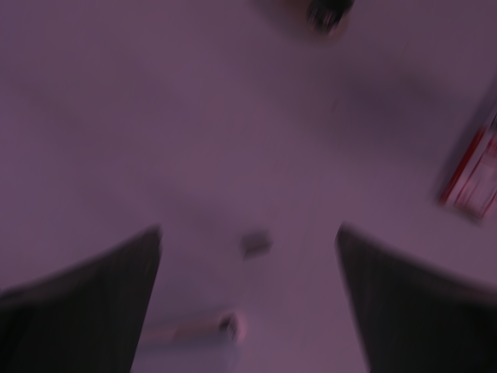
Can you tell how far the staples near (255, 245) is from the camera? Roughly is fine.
About 0.27m from the camera.
